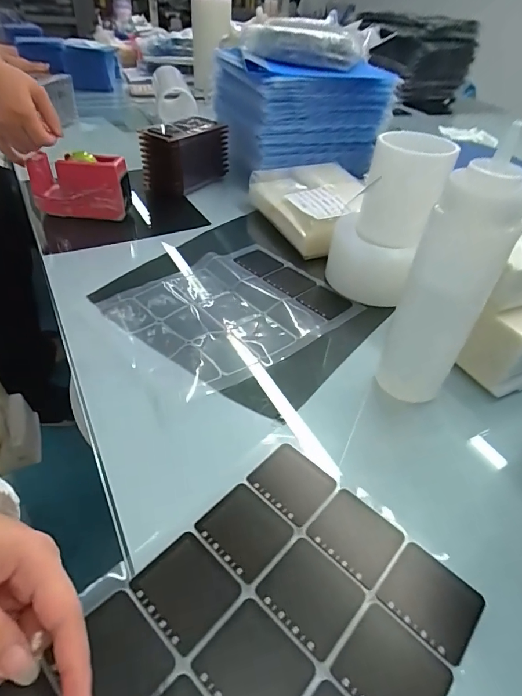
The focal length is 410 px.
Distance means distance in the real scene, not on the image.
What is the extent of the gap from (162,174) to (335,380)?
18.85 inches

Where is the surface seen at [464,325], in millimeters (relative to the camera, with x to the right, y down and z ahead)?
(170, -19, 345)

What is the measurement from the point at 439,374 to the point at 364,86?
0.54 m

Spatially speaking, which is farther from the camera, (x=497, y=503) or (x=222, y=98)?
(x=222, y=98)

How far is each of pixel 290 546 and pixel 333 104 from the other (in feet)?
2.21

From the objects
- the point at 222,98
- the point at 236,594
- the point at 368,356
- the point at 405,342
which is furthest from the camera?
the point at 222,98

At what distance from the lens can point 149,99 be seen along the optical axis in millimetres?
1247

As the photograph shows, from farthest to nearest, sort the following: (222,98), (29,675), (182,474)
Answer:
(222,98)
(182,474)
(29,675)

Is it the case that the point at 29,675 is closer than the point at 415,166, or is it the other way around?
the point at 29,675

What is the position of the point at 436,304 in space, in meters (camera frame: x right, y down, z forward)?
(0.145, -0.036, 0.340)

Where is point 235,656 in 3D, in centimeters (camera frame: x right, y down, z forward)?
(-1.5, 17.8, 23.7)

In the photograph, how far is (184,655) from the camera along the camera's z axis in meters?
0.23

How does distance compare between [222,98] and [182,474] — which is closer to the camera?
[182,474]

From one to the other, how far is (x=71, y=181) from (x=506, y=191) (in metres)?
0.56

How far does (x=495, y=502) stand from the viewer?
43.1 cm

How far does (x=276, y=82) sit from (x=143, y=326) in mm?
449

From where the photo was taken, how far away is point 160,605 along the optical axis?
9.95 inches

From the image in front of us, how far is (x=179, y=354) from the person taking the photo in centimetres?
41.8

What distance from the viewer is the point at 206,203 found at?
75.5 centimetres

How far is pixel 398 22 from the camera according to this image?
1.27m

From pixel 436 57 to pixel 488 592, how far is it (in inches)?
60.70

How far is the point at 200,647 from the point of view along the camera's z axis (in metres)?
0.24

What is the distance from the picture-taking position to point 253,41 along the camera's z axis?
0.66m
